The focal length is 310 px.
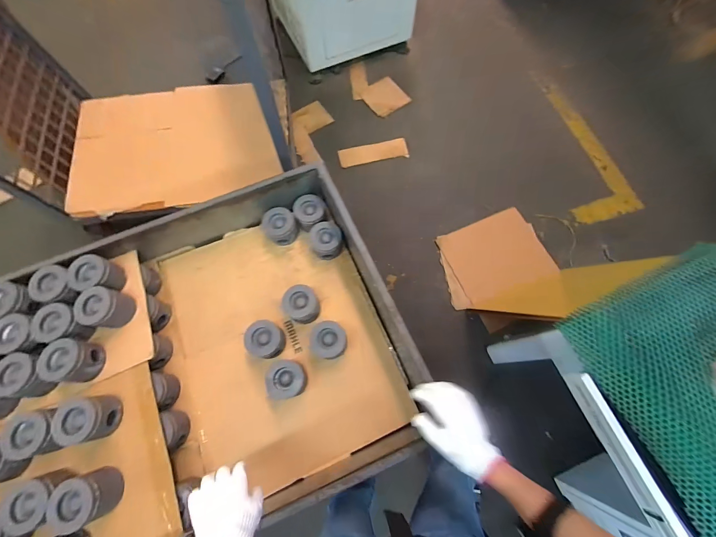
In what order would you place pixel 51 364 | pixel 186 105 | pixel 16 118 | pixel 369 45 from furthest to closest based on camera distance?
pixel 369 45 > pixel 186 105 > pixel 16 118 > pixel 51 364

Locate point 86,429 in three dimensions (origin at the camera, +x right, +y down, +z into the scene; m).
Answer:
(-0.556, 0.329, 0.629)

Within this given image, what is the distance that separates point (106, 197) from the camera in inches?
56.37

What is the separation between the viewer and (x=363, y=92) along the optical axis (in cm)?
187.1

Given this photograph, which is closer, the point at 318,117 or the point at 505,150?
the point at 505,150

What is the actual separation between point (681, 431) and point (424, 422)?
0.490 m

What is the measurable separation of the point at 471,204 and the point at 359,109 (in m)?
0.881

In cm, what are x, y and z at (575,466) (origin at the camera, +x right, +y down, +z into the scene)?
(78.9, 72.0, 111.3)

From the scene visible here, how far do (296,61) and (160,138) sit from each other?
911 millimetres

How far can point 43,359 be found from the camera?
2.223 feet

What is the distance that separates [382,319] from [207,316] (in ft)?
1.628

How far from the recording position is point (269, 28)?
132.0 cm

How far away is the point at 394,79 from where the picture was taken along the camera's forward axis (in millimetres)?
1859

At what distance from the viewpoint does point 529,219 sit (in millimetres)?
1542

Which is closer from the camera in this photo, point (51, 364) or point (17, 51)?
point (51, 364)

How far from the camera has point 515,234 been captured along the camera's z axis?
157.3 centimetres

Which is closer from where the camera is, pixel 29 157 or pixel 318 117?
pixel 29 157

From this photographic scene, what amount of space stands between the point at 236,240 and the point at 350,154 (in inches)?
38.95

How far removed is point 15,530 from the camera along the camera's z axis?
0.576 meters

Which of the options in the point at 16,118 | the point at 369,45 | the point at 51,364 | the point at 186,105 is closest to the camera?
the point at 51,364

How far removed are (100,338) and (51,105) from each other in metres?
1.348

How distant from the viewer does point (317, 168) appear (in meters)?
0.850

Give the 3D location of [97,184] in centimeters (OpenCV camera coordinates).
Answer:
(-122.3, -39.6, 143.9)
